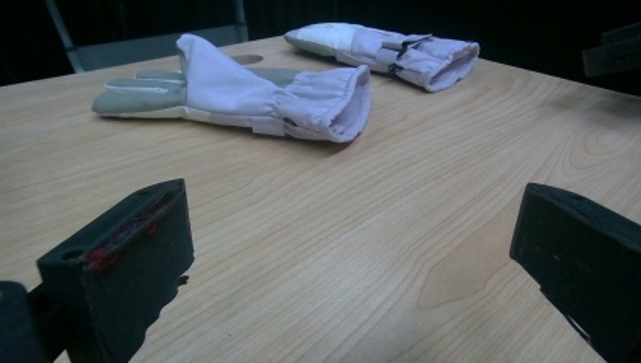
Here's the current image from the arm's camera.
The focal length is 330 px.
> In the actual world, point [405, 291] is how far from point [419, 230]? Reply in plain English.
The vector from point [405, 291] to point [419, 230] has a length of 0.043 m.
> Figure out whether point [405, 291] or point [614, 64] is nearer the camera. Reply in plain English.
Depth-wise, of point [614, 64] and point [405, 291], the nearer is point [405, 291].
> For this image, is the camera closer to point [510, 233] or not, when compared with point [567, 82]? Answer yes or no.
Yes.
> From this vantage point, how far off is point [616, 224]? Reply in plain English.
The camera sees point [616, 224] at a depth of 0.068 m.
